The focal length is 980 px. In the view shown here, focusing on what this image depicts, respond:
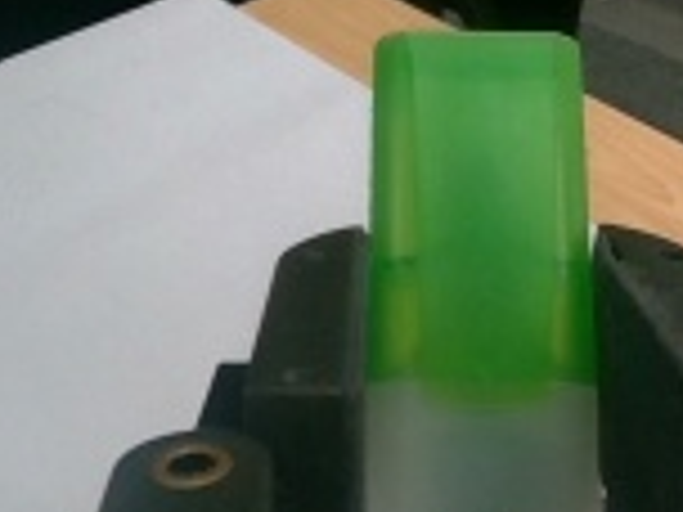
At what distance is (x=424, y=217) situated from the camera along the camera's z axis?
86 mm

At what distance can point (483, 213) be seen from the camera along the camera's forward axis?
0.09m

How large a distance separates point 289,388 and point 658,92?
171.8 cm

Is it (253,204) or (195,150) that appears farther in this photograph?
(195,150)

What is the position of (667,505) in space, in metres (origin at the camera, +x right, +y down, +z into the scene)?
(0.026, 0.020, 0.075)

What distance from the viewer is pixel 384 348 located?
0.274 ft

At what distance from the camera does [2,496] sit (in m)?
0.31

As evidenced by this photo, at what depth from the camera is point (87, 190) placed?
425 millimetres

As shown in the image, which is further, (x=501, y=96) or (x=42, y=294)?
(x=42, y=294)

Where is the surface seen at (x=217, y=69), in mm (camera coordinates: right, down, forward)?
(-61, -94, 495)

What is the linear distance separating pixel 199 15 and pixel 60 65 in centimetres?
8.1

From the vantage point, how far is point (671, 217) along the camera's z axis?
420 millimetres

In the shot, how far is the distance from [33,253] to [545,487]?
1.142ft

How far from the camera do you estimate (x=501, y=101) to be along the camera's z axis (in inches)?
3.54

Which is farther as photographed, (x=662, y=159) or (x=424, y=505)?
(x=662, y=159)

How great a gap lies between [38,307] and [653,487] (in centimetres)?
32.6

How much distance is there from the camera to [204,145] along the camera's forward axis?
0.45m
